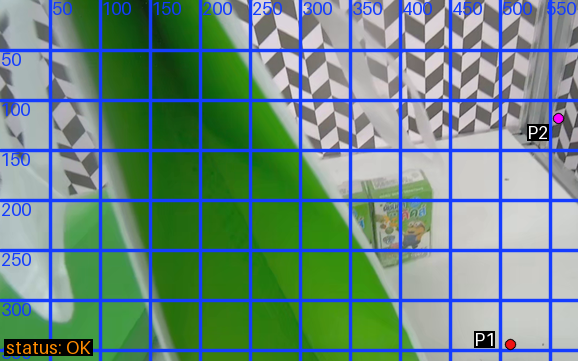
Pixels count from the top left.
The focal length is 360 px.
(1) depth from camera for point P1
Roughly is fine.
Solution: 22 centimeters
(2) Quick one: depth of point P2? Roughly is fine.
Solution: 42 centimeters
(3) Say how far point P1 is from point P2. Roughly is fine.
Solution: 34 centimeters
